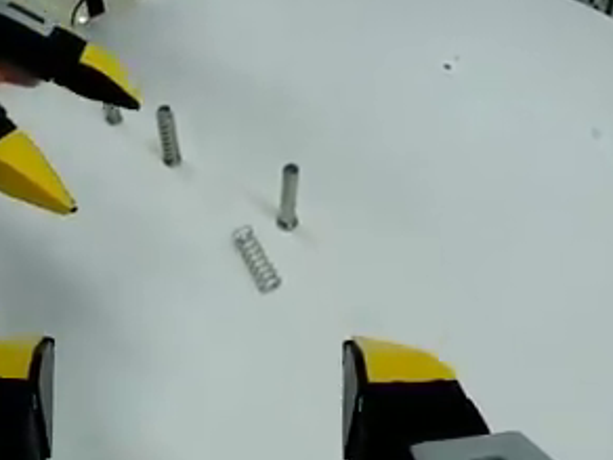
Work out how far the point at x=318, y=227 is from the spring at x=252, y=257. (in centimeters) approx. 5.7 centimetres
Work out how far the point at x=441, y=187 is from the point at x=91, y=339. (in centimeters) approx. 30.7 centimetres
Work out how far the point at x=32, y=286 is from the point at x=210, y=219. (in centimeters) approx. 14.9 centimetres
Work out how far the point at x=160, y=114 is from the point at x=15, y=143. (in centimeters) approx. 18.1 centimetres
Camera distance of the spring at x=252, y=257, in centimeters? approx. 32.4 centimetres
Is the point at x=15, y=143 or is the point at x=160, y=114 the farther one from the camera? the point at x=160, y=114
At what distance from the camera does the point at x=91, y=339 appear, in centimeters? approx. 26.7 centimetres
